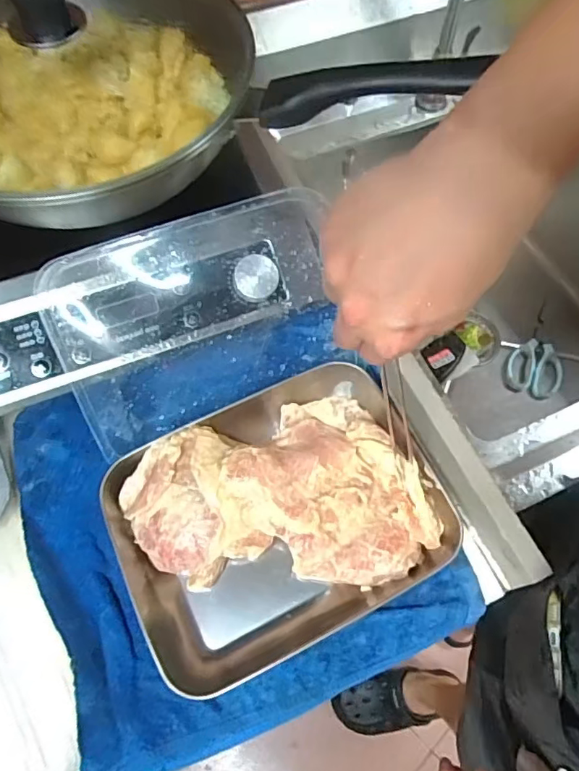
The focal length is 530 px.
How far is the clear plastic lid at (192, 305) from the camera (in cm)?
45.7
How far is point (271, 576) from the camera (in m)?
0.412
